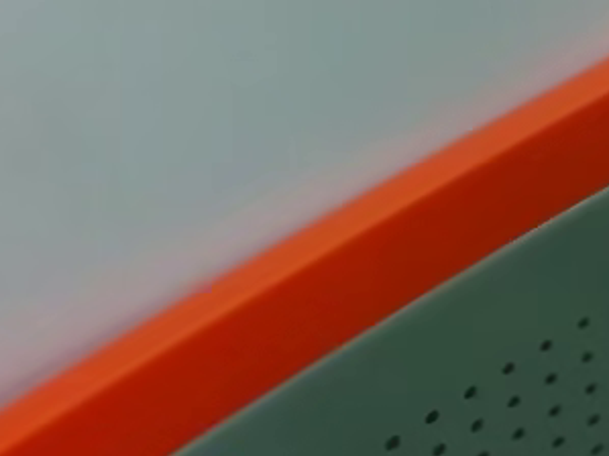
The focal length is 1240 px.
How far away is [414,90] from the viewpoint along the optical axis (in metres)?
0.22

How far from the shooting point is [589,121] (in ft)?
0.76

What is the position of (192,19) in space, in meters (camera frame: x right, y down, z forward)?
(-0.017, -0.032, 0.190)

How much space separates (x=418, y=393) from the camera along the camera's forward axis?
240mm

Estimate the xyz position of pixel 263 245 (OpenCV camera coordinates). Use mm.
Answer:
(-7, 3, 217)

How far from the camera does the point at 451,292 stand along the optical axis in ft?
0.76

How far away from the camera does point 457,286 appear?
23.3 cm

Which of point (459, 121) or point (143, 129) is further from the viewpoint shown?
point (459, 121)

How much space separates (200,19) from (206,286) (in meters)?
0.05

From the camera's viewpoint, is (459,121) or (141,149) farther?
(459,121)

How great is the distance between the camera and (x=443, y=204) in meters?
0.22

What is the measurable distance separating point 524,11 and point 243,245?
6.6 cm

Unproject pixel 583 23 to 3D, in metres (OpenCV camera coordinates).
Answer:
(0.052, -0.038, 0.232)

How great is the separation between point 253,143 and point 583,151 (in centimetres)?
6.9

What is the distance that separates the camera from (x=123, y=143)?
19.5cm

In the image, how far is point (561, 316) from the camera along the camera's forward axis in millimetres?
252

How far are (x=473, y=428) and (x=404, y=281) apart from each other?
0.159 feet

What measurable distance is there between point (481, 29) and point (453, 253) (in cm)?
4.1

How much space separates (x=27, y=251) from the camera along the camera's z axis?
0.645ft

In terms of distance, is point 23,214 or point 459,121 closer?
point 23,214

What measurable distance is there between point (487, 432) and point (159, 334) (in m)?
0.08
